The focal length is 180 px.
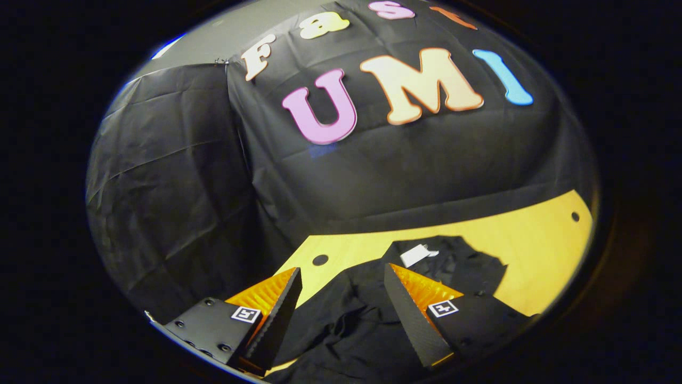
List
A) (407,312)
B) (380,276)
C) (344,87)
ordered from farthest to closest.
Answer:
(344,87), (380,276), (407,312)

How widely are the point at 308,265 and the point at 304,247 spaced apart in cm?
11.0

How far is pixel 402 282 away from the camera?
0.364 ft

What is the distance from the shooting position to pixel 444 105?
15.27 inches

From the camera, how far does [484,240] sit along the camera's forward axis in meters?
0.28

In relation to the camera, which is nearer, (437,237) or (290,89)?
(437,237)

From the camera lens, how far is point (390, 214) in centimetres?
64.6

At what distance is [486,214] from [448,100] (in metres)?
0.48

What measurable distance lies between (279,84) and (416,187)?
0.75 meters

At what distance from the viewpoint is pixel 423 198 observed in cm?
56.9

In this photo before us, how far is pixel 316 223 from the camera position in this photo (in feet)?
2.65

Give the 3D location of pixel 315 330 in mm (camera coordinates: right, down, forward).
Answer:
(-40, 251, 243)

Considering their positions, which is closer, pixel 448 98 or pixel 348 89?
pixel 448 98

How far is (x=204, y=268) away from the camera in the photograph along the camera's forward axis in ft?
1.73

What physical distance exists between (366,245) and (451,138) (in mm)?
465

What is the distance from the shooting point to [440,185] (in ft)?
1.71

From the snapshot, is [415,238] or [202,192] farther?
[202,192]

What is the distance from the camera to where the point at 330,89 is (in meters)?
0.51

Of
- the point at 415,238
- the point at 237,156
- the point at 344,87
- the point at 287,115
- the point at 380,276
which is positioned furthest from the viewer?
the point at 237,156

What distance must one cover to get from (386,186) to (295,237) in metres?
0.56

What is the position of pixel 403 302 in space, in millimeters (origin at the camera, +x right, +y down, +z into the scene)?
(43, 71, 95)

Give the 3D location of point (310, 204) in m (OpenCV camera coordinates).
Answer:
(-0.121, -0.021, 0.772)

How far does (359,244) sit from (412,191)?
284 mm
